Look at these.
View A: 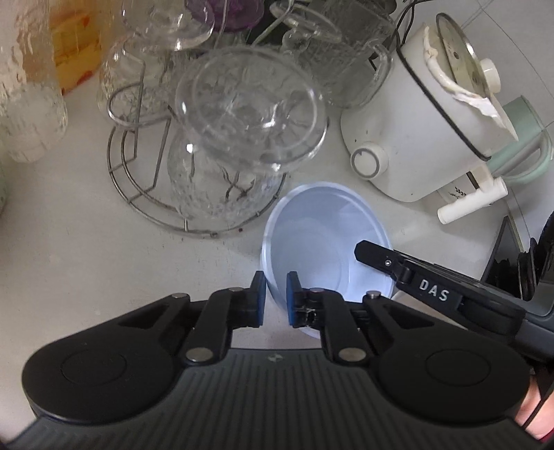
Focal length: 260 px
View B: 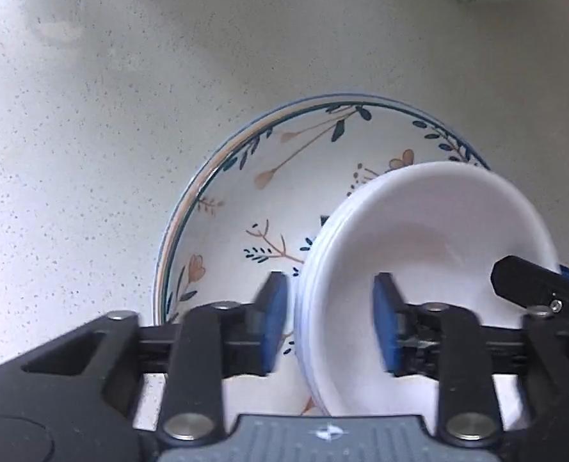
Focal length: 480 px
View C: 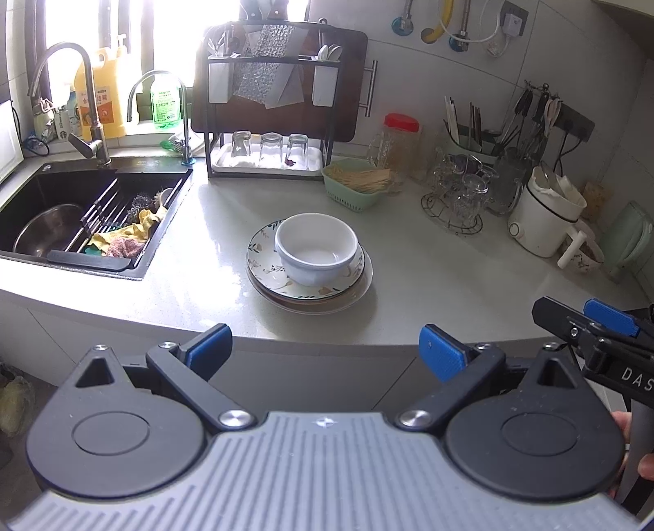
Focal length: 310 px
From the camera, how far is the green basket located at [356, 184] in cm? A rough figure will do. approx. 64 centimetres
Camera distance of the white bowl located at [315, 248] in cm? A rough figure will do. approx. 50 centimetres
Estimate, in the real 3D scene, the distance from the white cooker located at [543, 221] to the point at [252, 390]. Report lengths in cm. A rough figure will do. approx. 74 centimetres
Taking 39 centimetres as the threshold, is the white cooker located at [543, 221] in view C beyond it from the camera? yes
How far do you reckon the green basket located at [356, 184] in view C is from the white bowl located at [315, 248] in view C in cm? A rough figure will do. approx. 22 centimetres
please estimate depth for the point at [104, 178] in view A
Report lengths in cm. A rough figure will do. approx. 18 centimetres
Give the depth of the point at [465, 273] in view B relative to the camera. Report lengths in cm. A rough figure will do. approx. 20 centimetres
